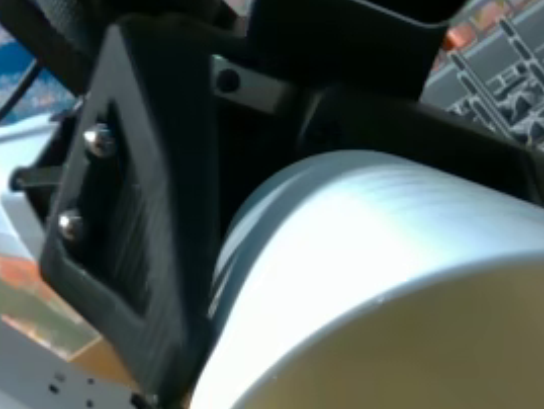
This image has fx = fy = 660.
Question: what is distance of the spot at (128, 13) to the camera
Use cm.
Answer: Roughly 20.9 centimeters.

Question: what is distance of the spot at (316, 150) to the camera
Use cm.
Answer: Roughly 15.0 centimeters.

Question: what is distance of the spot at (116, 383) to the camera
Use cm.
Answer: Roughly 48.3 centimeters.

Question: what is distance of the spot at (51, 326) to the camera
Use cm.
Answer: Roughly 121.1 centimeters.

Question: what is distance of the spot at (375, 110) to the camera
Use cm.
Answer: Roughly 15.2 centimeters.

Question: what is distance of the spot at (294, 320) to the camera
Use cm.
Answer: Roughly 7.8 centimeters.

